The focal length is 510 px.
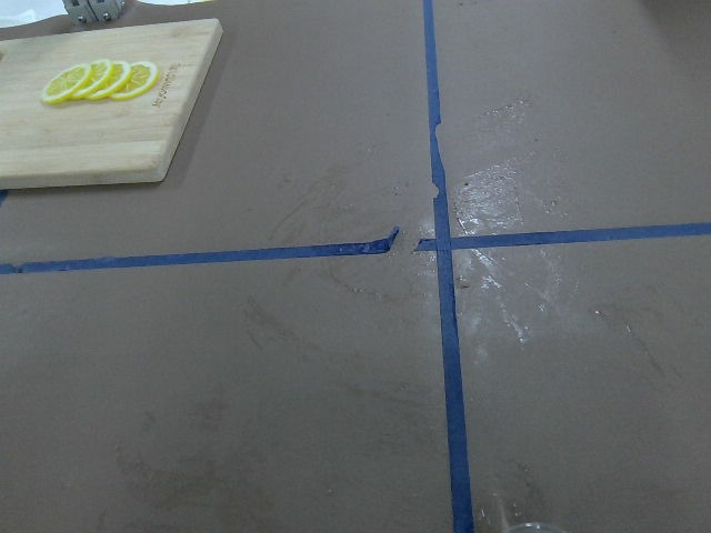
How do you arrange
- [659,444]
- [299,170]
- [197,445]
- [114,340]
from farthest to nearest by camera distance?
[299,170], [114,340], [197,445], [659,444]

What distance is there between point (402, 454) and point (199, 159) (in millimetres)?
314

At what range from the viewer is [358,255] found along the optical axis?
37.4 cm

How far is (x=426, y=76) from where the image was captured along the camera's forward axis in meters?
0.489

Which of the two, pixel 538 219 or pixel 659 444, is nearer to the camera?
pixel 659 444

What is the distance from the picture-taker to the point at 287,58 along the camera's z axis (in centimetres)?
53.8

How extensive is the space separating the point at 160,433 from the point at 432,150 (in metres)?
0.294

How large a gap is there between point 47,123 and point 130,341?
0.275 m

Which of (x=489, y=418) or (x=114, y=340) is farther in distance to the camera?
(x=114, y=340)

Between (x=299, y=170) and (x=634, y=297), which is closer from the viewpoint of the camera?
(x=634, y=297)

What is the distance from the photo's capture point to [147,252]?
40.4 centimetres

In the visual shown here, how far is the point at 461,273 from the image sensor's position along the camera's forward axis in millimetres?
354

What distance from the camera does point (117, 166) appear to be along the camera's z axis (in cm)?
44.5

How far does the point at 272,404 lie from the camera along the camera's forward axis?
316 mm

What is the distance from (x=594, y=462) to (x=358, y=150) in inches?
11.50

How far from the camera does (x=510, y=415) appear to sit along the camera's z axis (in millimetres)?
293

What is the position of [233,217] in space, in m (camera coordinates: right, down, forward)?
(-0.099, -0.038, 0.414)

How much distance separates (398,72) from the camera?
0.498 m

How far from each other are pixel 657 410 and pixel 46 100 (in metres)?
0.583

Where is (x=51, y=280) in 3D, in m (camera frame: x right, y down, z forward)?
(-0.238, 0.012, 0.400)

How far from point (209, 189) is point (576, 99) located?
324 millimetres

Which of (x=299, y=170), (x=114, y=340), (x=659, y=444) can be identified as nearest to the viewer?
(x=659, y=444)

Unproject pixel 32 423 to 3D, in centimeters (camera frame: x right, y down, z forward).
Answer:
(-20.9, 10.3, 33.0)
